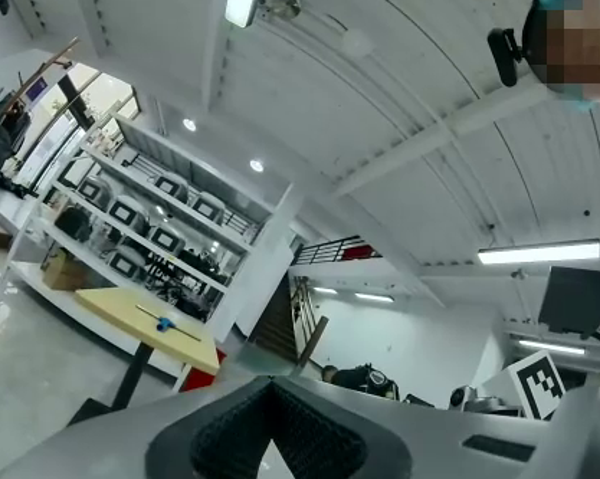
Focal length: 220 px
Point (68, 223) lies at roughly 5 ft from the camera.
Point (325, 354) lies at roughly 18 ft from the camera.
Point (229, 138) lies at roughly 8 ft from the camera.
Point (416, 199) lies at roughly 8 ft from the camera.
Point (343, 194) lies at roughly 9 ft from the camera.
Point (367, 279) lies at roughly 18 ft from the camera.
